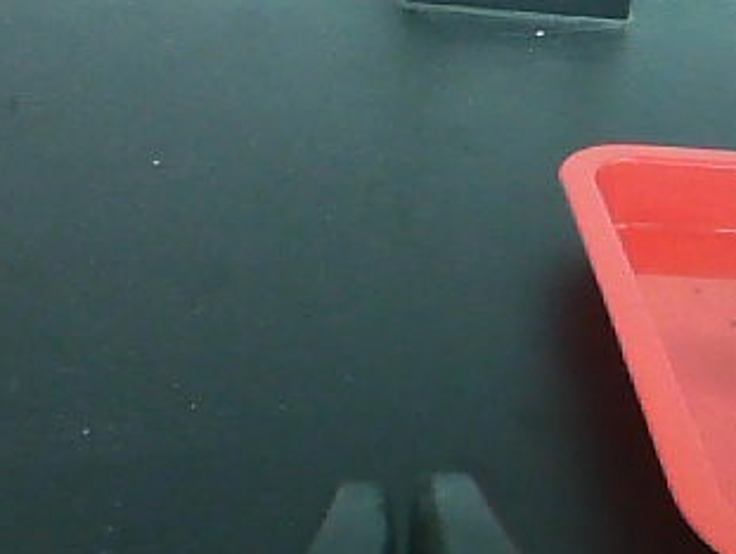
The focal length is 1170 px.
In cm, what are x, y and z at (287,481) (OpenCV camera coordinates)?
(-2.3, 6.0, 34.5)

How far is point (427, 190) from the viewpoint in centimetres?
52.0

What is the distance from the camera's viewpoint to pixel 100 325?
40.7 centimetres

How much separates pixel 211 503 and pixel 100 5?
437 millimetres

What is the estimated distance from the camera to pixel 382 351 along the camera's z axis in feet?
1.337

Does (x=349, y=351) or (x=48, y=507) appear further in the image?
(x=349, y=351)

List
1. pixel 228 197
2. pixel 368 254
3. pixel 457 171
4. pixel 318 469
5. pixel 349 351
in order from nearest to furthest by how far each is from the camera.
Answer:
pixel 318 469, pixel 349 351, pixel 368 254, pixel 228 197, pixel 457 171

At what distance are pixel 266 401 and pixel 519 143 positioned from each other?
0.814 feet

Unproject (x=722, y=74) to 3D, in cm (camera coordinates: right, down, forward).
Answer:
(20.8, -11.9, 68.1)

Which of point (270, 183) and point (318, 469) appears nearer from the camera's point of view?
point (318, 469)

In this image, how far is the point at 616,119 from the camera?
0.610 m

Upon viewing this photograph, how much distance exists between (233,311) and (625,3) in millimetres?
432

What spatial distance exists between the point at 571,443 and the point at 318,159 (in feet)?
0.720

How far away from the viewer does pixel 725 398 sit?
1.291 ft

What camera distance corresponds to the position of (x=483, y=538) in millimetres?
103

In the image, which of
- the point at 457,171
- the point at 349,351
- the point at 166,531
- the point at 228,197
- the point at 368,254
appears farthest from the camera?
the point at 457,171

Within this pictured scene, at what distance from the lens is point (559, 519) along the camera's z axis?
0.338 meters

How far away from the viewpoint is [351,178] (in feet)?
1.720

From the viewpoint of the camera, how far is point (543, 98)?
62.9 cm

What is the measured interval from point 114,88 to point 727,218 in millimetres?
303

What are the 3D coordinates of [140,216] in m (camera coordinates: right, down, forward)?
(-0.092, -0.024, 0.477)

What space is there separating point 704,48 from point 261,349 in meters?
0.431

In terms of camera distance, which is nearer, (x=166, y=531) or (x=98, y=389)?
(x=166, y=531)
